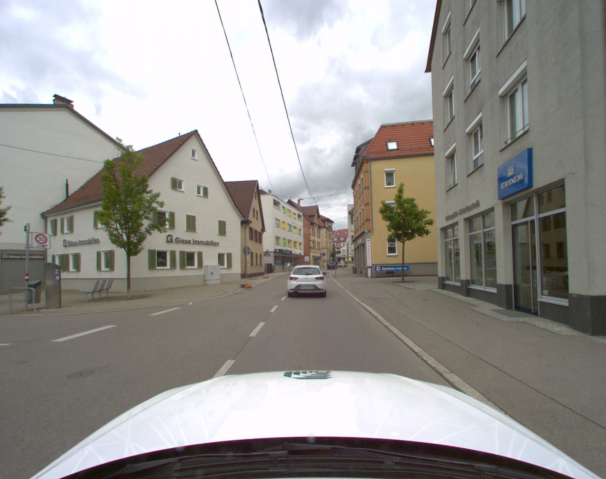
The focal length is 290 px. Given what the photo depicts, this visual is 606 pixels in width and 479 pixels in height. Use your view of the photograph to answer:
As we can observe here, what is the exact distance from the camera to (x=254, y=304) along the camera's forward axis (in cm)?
1055

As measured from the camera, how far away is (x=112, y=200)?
1406cm

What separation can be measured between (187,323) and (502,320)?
25.0ft

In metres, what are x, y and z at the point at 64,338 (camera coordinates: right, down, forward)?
(-5.17, 2.12, 6.15)

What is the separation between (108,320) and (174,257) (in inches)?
425

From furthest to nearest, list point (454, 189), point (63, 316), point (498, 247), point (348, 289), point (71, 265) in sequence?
1. point (71, 265)
2. point (348, 289)
3. point (454, 189)
4. point (63, 316)
5. point (498, 247)

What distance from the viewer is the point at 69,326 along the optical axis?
7529mm

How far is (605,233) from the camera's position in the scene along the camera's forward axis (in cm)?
529

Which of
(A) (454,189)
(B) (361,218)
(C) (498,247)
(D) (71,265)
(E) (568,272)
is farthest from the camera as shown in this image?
(B) (361,218)

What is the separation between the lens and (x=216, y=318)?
8034 millimetres

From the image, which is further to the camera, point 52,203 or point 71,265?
point 52,203

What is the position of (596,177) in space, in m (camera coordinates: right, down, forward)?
(5.40, -1.10, 5.39)

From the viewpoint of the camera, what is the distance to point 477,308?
8.22m

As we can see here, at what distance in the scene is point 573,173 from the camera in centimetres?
565

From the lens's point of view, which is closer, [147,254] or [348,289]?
[348,289]

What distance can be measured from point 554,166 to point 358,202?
26329mm

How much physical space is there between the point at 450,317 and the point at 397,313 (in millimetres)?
1329

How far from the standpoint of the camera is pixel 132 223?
1364 cm

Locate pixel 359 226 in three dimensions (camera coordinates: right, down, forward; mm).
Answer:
(6271, -1332, 32317)

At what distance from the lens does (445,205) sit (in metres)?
13.1

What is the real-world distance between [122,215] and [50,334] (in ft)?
27.3

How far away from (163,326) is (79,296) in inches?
452

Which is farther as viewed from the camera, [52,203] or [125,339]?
[52,203]
